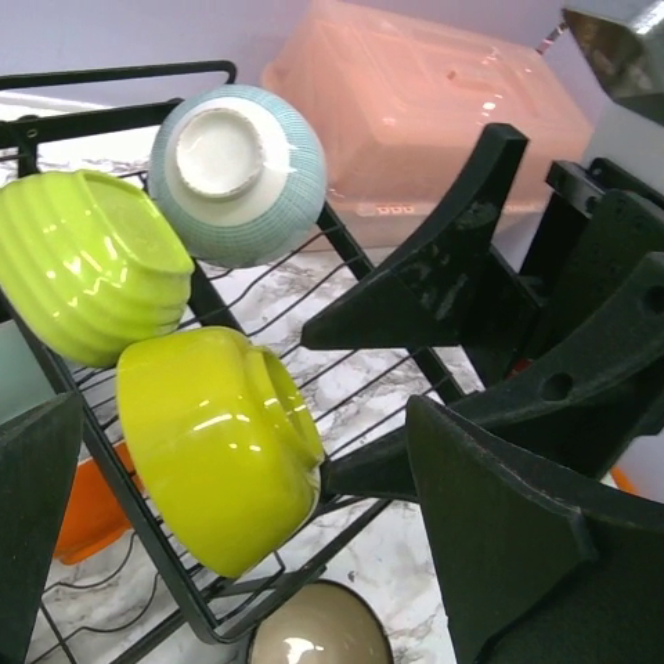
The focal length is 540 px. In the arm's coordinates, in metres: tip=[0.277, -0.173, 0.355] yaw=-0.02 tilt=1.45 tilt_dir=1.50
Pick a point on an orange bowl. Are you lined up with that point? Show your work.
Orange bowl: at (94, 522)
Spot straight below the gripper: (179, 472)
Error right in the image ≈ -0.003 m
Error up in the image ≈ 0.023 m, after correcting for the viewing angle (in raw pixels, the point is below the landing spot)
Image right, in the arm's axes = (cos(yaw), sin(yaw)) = (cos(-0.02), sin(-0.02)) = (1.000, -0.020)
Image up, in the arm's axes = (-sin(yaw), cos(yaw)) = (0.020, 1.000)
Move = error right × image right + error up × image up = -0.003 × (1.000, -0.020) + 0.023 × (0.020, 1.000) = (-0.003, 0.023) m
Target = tip + move = (0.277, -0.173) + (-0.003, 0.023) = (0.274, -0.150) m
Distance to move = √((-0.003)² + 0.023²) = 0.023 m
Lined up (within 0.02 m)? 0.023 ≥ 0.02, so no
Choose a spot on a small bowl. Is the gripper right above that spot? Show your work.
Small bowl: at (83, 255)
Spot straight below the gripper: (179, 472)
Error right in the image ≈ -0.049 m
Error up in the image ≈ 0.086 m
Image right, in the arm's axes = (cos(yaw), sin(yaw)) = (cos(-0.02), sin(-0.02)) = (1.000, -0.020)
Image up, in the arm's axes = (-sin(yaw), cos(yaw)) = (0.020, 1.000)
Move = error right × image right + error up × image up = -0.049 × (1.000, -0.020) + 0.086 × (0.020, 1.000) = (-0.047, 0.087) m
Target = tip + move = (0.277, -0.173) + (-0.047, 0.087) = (0.230, -0.086) m
Distance to move = √((-0.047)² + 0.087²) = 0.099 m
Lined up (within 0.02 m)? 0.099 ≥ 0.02, so no
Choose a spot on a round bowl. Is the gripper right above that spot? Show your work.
Round bowl: at (237, 159)
Spot straight below the gripper: (179, 472)
Error right in the image ≈ 0.015 m
Error up in the image ≈ 0.170 m
Image right, in the arm's axes = (cos(yaw), sin(yaw)) = (cos(-0.02), sin(-0.02)) = (1.000, -0.020)
Image up, in the arm's axes = (-sin(yaw), cos(yaw)) = (0.020, 1.000)
Move = error right × image right + error up × image up = 0.015 × (1.000, -0.020) + 0.170 × (0.020, 1.000) = (0.018, 0.170) m
Target = tip + move = (0.277, -0.173) + (0.018, 0.170) = (0.295, -0.003) m
Distance to move = √(0.018² + 0.170²) = 0.171 m
Lined up (within 0.02 m)? 0.171 ≥ 0.02, so no
